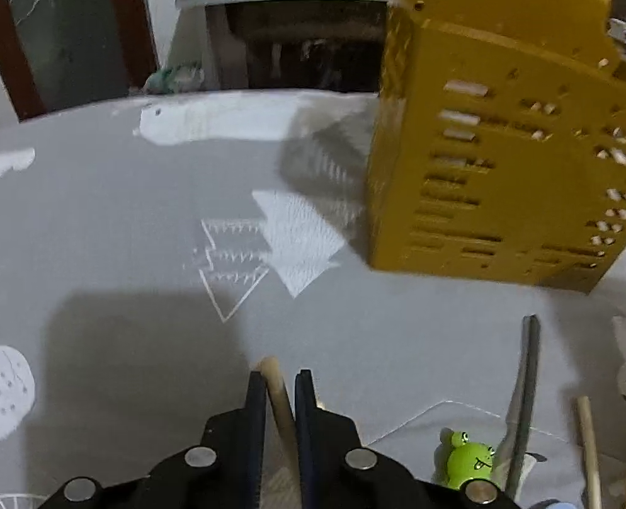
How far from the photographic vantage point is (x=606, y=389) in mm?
156

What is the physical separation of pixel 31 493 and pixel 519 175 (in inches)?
9.91

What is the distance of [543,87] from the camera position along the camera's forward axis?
0.115 meters

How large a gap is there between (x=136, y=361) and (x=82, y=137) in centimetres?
21.9

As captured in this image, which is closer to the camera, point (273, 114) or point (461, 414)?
point (461, 414)

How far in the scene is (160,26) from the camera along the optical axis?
114.2 cm

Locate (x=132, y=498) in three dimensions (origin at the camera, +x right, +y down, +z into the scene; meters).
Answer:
(-0.035, 0.048, 0.060)

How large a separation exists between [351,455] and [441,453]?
0.090m

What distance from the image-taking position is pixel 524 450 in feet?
0.452

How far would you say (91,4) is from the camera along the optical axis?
39.56 inches

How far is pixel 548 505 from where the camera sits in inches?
4.72

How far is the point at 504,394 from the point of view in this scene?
157 millimetres

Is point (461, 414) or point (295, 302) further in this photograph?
point (295, 302)

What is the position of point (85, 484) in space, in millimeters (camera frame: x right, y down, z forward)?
(-43, 44, 55)

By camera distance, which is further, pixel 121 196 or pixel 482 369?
pixel 121 196

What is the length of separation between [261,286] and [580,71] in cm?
17.1

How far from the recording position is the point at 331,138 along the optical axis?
10.64 inches

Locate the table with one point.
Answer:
(128, 240)
